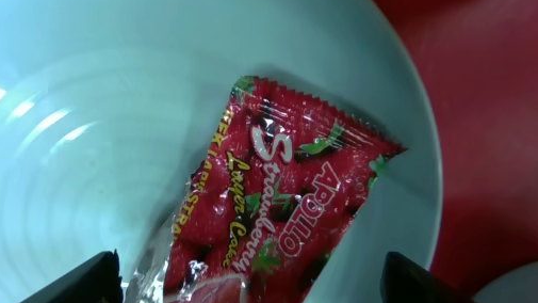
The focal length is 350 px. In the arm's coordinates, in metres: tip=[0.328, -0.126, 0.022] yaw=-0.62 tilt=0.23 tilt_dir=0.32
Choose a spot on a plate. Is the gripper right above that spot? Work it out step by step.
Plate: pixel (83, 51)
Spot straight below the gripper: (243, 241)
Error right in the picture ≈ -0.044 m
Error up in the picture ≈ 0.058 m
Picture right, in the arm's axes = (cos(yaw), sin(yaw)) = (cos(-0.62), sin(-0.62)) = (0.814, -0.581)
Picture up, in the arm's axes = (-sin(yaw), cos(yaw)) = (0.581, 0.814)
Move = error right * picture right + error up * picture up = -0.044 * (0.814, -0.581) + 0.058 * (0.581, 0.814) = (-0.002, 0.073) m
Goal = tip + move = (0.328, -0.126) + (-0.002, 0.073) = (0.326, -0.053) m
Distance to move = sqrt((-0.002)^2 + 0.073^2) = 0.073 m
Lined up (within 0.02 m)? 0.073 >= 0.02, so no
